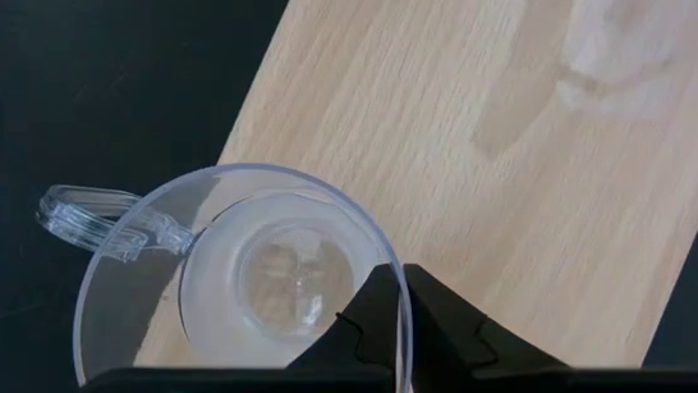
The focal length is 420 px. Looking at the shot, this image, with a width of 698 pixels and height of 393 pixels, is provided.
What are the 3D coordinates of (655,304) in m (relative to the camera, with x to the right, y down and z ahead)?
(0.129, 0.045, 0.170)

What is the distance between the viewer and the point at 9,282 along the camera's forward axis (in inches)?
8.47

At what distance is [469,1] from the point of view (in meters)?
0.178

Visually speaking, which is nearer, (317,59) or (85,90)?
(317,59)

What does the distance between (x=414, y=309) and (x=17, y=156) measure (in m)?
0.232

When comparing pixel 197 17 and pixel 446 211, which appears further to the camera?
pixel 197 17

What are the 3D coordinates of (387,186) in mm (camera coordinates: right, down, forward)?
(16, -4, 175)

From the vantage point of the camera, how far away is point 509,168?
0.571 ft

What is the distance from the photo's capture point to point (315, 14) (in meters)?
0.181

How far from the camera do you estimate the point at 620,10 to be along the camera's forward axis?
179mm

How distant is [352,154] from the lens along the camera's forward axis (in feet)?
0.580

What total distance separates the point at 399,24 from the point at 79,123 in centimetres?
16.7

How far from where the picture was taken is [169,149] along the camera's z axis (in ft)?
0.699

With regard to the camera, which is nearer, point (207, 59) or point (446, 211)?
point (446, 211)

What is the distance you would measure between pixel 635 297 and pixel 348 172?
0.432ft

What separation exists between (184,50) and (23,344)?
17.2 cm

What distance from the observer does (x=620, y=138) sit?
175 millimetres
